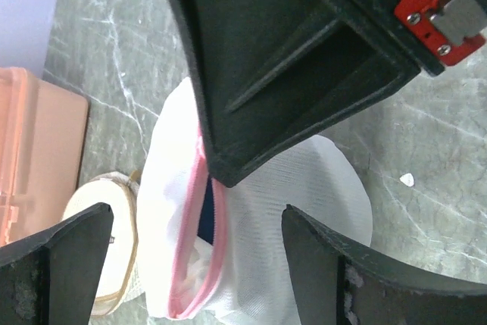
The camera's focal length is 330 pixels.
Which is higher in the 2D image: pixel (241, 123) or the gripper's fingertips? Pixel (241, 123).
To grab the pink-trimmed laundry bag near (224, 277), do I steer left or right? Right.
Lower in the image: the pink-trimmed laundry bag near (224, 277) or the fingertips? The pink-trimmed laundry bag near (224, 277).
